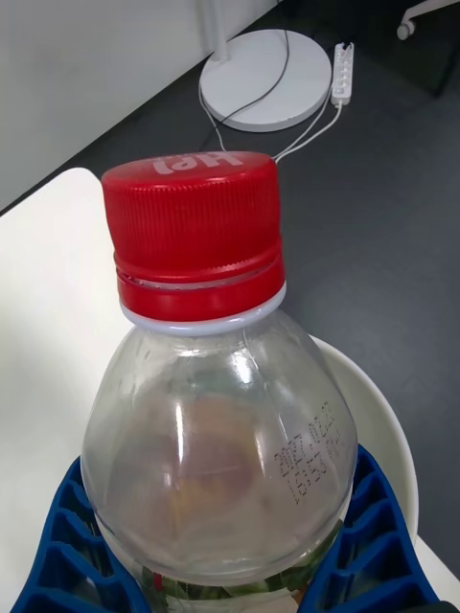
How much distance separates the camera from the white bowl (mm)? It's roughly 261 mm from the lens.
